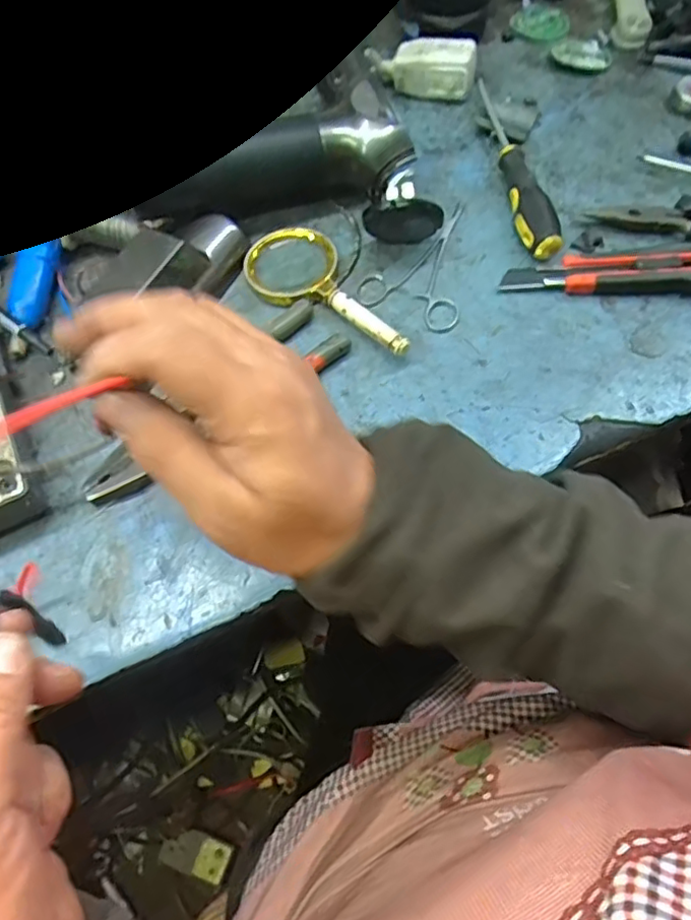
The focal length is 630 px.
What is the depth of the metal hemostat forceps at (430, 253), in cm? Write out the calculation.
Opposite edges: (455, 205), (454, 327)
Real span across the view ≈ 9.1 cm
Apparent span = √((455 − 454)² + (327 − 205)²) = 122 px
Distance = focal length × real span / apparent span = 630 × 9.1 / 122 = 47.0 cm
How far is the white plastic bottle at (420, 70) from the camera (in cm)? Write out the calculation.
Opposite edges: (365, 56), (477, 61)
Real span across the view ≈ 9.7 cm
Apparent span = √((477 − 365)² + (61 − 56)²) = 112 px
Distance = focal length × real span / apparent span = 630 × 9.7 / 112 = 54.6 cm
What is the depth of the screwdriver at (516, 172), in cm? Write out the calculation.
Opposite edges: (481, 79), (543, 261)
Real span across the view ≈ 15.1 cm
Apparent span = √((543 − 481)² + (261 − 79)²) = 192 px
Distance = focal length × real span / apparent span = 630 × 15.1 / 192 = 49.5 cm
